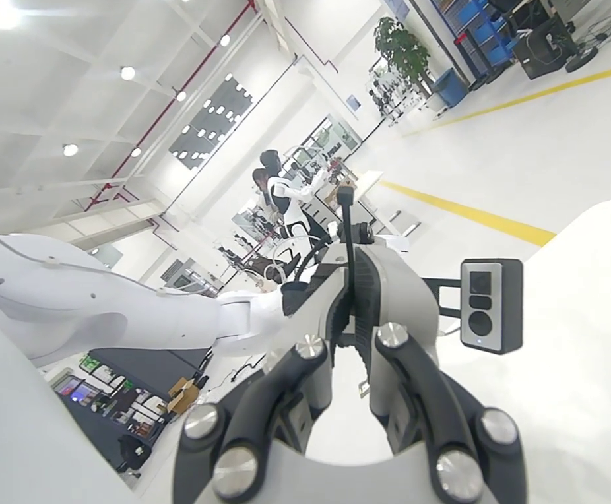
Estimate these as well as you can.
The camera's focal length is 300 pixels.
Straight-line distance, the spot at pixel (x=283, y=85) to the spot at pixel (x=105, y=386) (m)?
6.3 meters

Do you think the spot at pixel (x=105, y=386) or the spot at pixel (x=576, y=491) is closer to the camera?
the spot at pixel (x=576, y=491)

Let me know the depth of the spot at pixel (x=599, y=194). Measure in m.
1.3 meters

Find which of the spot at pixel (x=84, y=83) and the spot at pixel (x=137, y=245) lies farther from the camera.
the spot at pixel (x=137, y=245)

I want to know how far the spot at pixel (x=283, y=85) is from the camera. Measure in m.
6.7 meters

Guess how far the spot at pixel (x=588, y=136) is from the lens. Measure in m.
1.7 meters

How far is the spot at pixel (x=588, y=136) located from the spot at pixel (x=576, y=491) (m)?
2.3 meters

